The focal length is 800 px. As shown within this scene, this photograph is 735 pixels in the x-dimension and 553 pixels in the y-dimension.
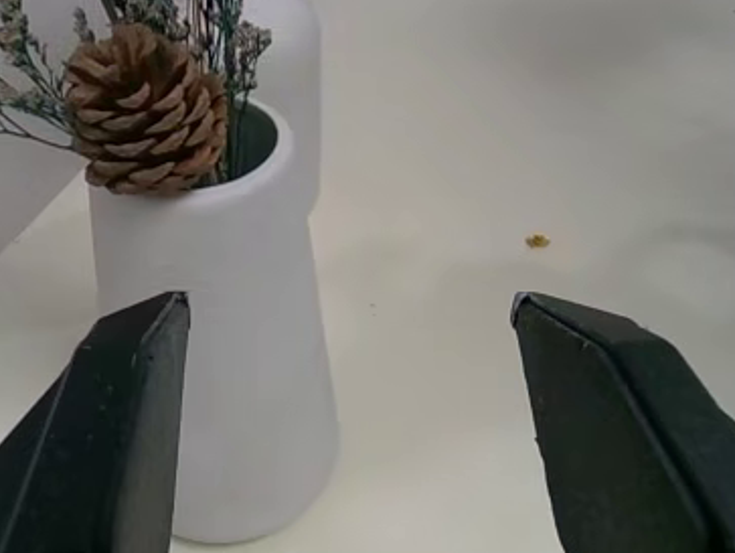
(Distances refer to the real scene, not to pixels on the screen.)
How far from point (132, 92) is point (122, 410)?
113mm

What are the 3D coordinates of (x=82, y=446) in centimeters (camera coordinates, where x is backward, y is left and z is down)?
(-6.6, 2.4, 1.5)

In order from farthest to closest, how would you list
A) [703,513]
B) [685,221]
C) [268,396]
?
[685,221] → [268,396] → [703,513]

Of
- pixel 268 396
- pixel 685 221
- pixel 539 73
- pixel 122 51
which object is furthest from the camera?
pixel 539 73

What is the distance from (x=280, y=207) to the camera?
0.202 metres

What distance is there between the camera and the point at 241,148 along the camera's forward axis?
22.3 centimetres

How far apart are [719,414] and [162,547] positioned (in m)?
0.053

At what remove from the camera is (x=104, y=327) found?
8.4 centimetres

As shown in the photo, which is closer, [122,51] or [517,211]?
[122,51]

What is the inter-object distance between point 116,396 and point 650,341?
5.3 cm

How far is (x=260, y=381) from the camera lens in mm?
226

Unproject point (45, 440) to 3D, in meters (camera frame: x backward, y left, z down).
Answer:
(-0.066, 0.028, 0.014)

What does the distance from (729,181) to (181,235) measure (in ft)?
1.131

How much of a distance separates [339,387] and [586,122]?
0.249 m

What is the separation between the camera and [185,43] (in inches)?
6.83

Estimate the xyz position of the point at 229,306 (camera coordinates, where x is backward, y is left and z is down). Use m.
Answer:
(-0.207, 0.036, 0.008)

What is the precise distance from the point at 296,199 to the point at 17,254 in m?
0.228

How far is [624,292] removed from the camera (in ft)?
1.223

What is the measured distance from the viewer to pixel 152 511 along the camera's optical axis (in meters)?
0.073

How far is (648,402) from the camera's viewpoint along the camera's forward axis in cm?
7.5

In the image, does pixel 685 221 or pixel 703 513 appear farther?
pixel 685 221

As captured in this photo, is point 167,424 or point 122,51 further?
point 122,51

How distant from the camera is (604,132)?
0.474m
